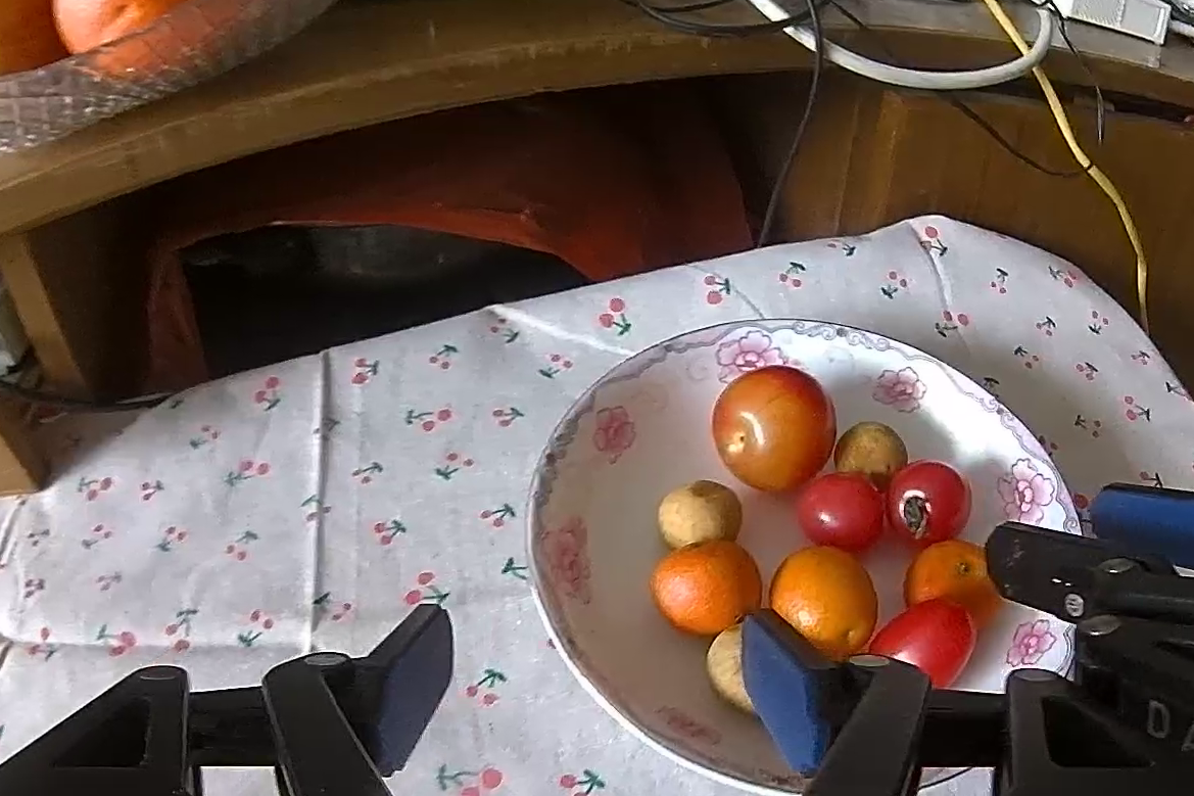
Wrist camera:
Edge to edge, the large tomato near (770, 415) spans 4 cm.
Seen from the camera, the cherry tomato near (839, 507) lies at a depth of 24 cm.
The true width of the small orange near (708, 586) is 3 cm.
